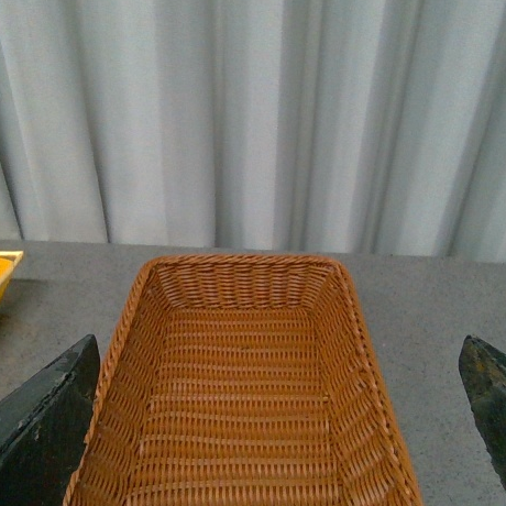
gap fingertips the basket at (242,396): 34.4 cm.
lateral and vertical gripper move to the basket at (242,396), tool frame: Left 0.2 cm, down 26.6 cm.
